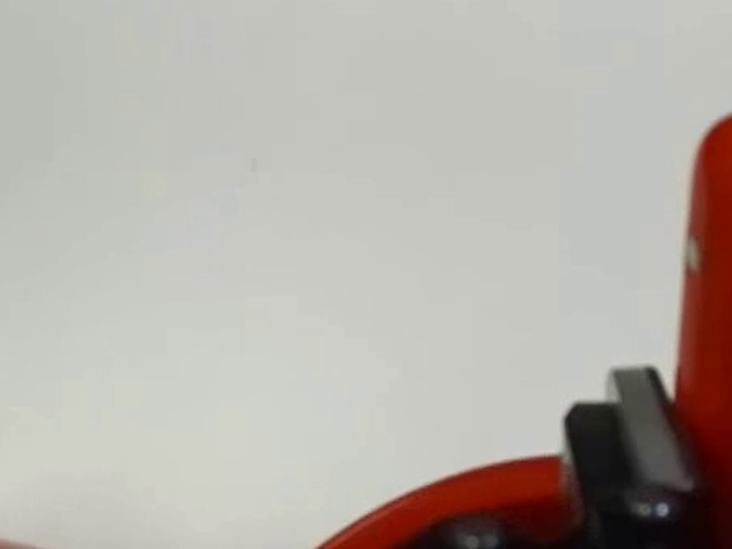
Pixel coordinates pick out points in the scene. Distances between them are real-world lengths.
**Question:** Quick check: how far is point [553, 443] from point [350, 376]? No need to be exact. Tell me briefly.
**Answer:** Looks like 6 centimeters.

**Question:** Can you measure point [489, 48] to point [512, 312]? No need to be exact. Tell me briefly.
**Answer:** Around 7 centimeters, point to point.

**Question:** How far is point [278, 151] from point [218, 370]? No need to be exact. Tell me briefly.
**Answer:** Straight line: 6 centimeters.

**Question:** Depth of point [489, 48] from the viewer? No need to be exact. Tell me briefly.
**Answer:** 31 centimeters.

**Question:** What's the range from the camera to point [553, 443]? No need to be exact. Tell me briefly.
**Answer:** It's roughly 27 centimeters from the lens.

